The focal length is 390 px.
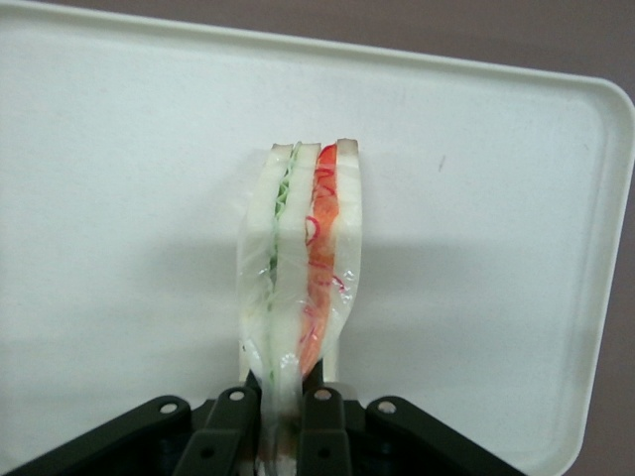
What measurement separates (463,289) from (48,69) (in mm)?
262

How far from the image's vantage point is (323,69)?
0.214 meters

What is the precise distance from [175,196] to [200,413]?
0.130 m

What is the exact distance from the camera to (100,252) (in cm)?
21.0

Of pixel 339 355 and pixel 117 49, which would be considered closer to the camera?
pixel 117 49

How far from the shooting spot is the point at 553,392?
262 mm

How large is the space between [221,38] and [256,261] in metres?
0.134

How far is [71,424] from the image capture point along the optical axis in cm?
22.0

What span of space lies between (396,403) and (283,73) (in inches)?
6.96

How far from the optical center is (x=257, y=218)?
0.153 metres

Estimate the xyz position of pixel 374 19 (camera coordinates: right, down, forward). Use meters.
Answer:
(0.031, -0.126, 0.216)

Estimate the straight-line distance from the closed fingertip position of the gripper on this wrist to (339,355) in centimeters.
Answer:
7.9

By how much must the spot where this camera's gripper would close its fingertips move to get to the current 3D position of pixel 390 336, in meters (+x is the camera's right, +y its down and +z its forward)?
(0.056, 0.006, 0.077)

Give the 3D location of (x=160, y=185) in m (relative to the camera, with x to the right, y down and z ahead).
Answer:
(-0.088, -0.031, 0.210)

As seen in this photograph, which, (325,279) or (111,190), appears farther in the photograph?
(111,190)

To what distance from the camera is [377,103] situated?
22.0 centimetres

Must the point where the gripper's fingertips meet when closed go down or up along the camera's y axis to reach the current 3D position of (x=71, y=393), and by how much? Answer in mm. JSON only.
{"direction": "down", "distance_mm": 33}

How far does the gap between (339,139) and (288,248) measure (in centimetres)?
8.5

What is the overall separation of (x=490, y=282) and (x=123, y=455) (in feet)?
0.721

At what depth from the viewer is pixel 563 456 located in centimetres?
26.9

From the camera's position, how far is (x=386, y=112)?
0.727 ft

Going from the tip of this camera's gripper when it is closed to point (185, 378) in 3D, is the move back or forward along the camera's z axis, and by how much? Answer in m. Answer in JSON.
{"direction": "forward", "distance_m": 0.063}

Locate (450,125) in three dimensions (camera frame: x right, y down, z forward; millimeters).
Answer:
(78, -70, 228)

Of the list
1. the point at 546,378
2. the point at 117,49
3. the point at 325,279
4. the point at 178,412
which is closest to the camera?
the point at 178,412

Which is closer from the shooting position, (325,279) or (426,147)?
(325,279)

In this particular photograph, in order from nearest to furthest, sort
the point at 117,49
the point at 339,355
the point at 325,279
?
the point at 325,279
the point at 117,49
the point at 339,355

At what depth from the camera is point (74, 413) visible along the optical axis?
0.220 meters
